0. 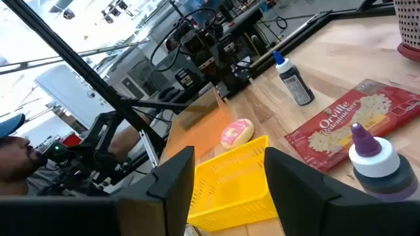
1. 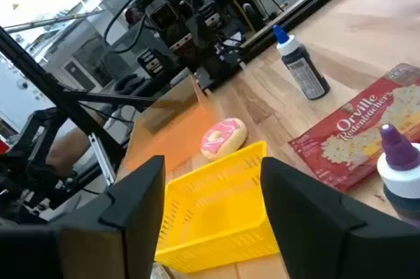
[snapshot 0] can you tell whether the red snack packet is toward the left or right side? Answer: Right
